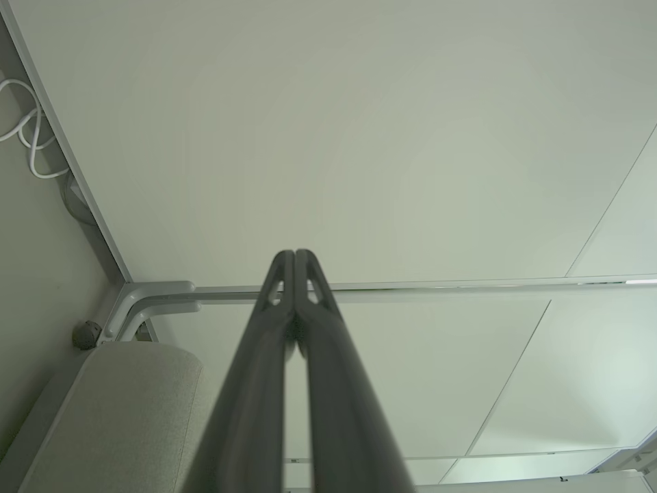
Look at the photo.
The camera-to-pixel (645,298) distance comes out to 973mm.
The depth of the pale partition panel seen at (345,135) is 640mm.
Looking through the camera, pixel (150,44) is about 515mm away.
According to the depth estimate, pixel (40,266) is 621mm from the camera.
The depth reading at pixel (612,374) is 1203mm.
